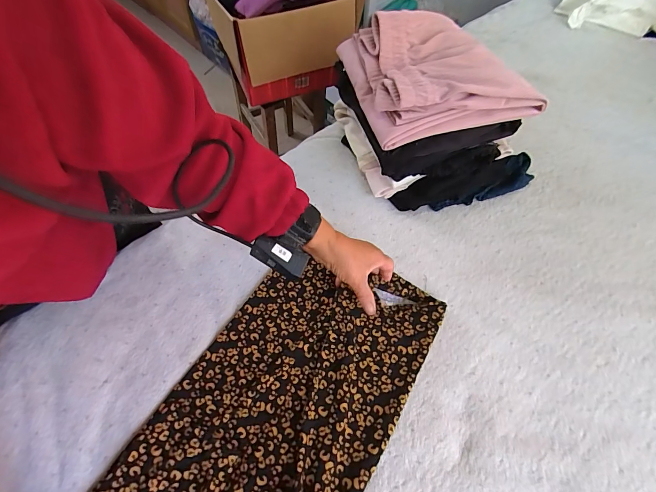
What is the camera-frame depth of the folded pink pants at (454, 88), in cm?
53.6
